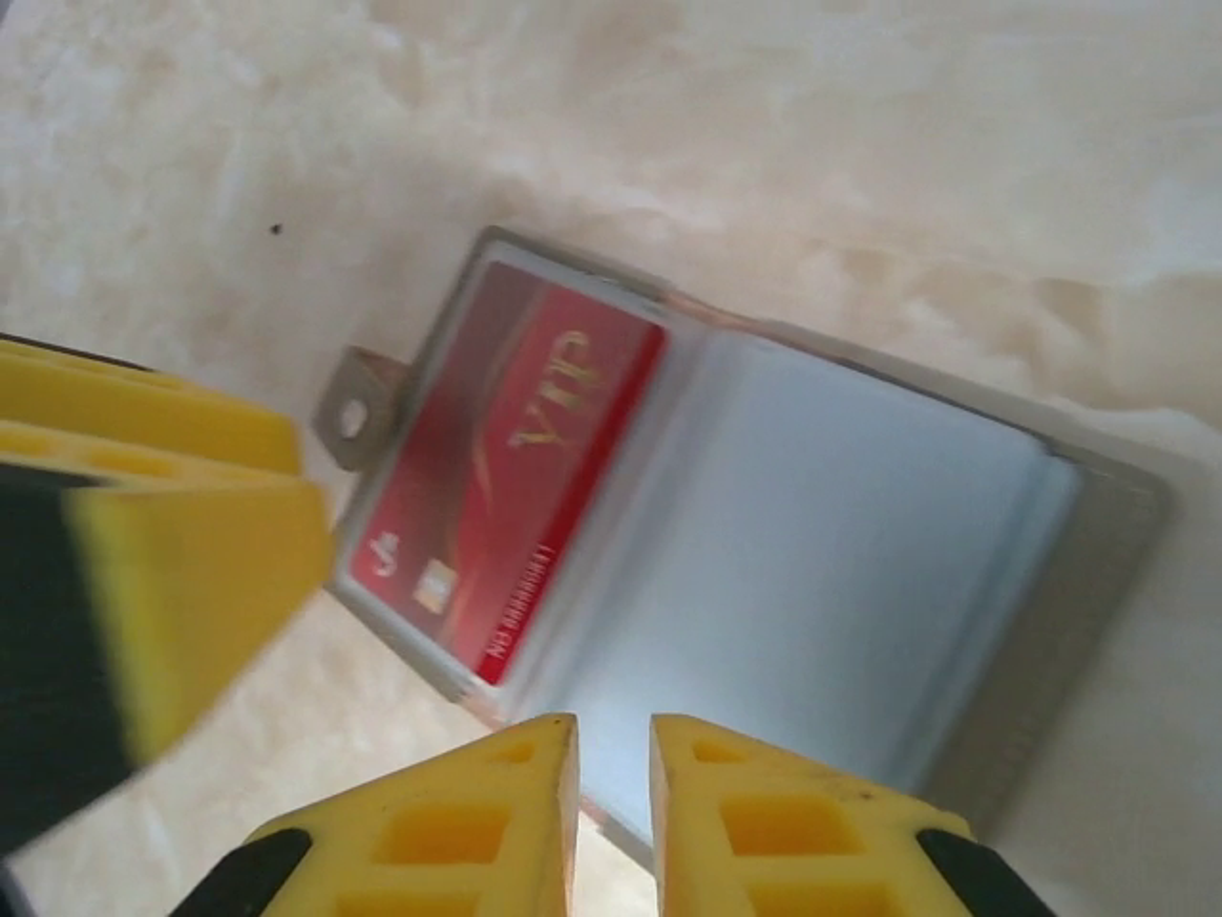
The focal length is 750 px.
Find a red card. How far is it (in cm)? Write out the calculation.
Pixel: (531, 400)
Opposite edges: (420, 630), (582, 294)
Span in the image = √((582 − 420)² + (630 − 294)²) = 373 px
Physical span ≈ 8.5 cm
Depth = focal length × physical span ÷ span in the image = 750 × 8.5 ÷ 373 = 17.1 cm
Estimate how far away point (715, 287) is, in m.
0.161
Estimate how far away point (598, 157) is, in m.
0.182
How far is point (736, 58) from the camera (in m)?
0.168
